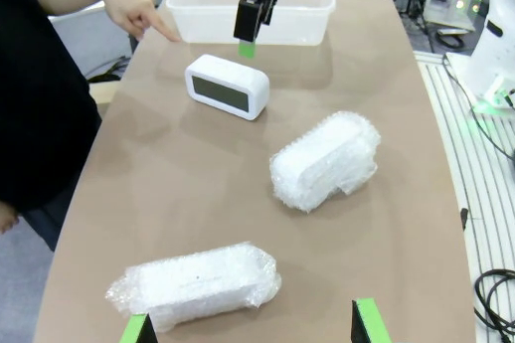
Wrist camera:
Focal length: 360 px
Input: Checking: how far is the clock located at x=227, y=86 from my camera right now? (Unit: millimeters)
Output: Estimated at 540 mm.
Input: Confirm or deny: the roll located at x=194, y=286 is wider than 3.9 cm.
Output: yep
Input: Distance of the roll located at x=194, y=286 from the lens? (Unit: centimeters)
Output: Around 37.1 cm.
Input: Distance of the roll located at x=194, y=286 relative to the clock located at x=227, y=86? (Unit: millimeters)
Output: Around 324 mm, point to point.
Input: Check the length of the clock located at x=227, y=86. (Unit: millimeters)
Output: Probably 146 mm.
